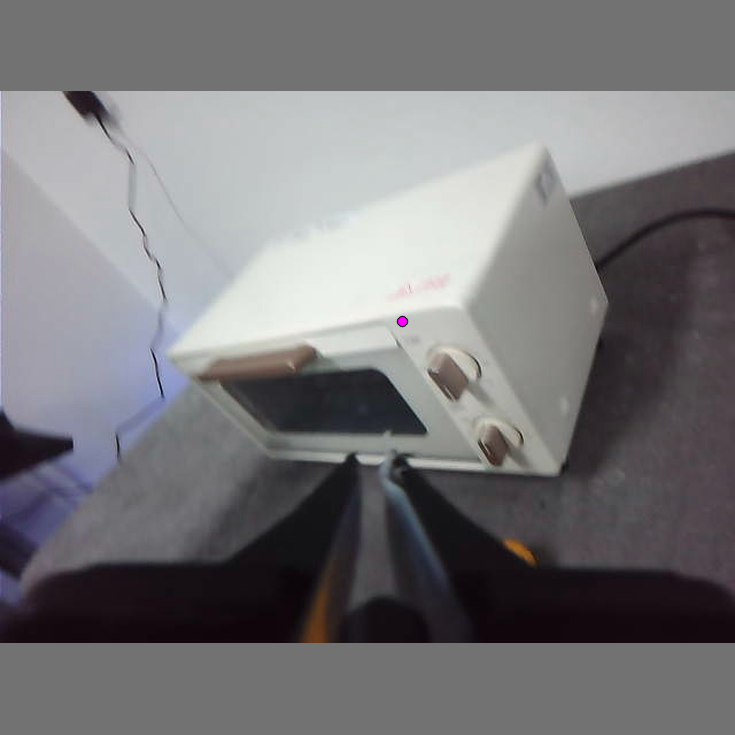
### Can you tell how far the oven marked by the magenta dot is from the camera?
13.4 inches

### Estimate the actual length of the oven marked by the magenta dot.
15.6 inches

